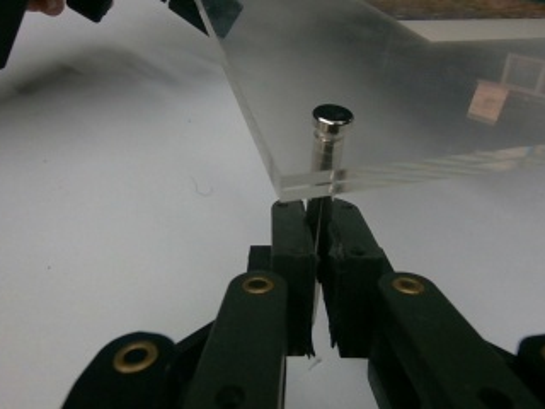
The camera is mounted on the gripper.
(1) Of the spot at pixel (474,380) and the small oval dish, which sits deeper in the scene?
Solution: I can't find the small oval dish in this picture.
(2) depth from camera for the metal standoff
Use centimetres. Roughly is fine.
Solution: 8 cm
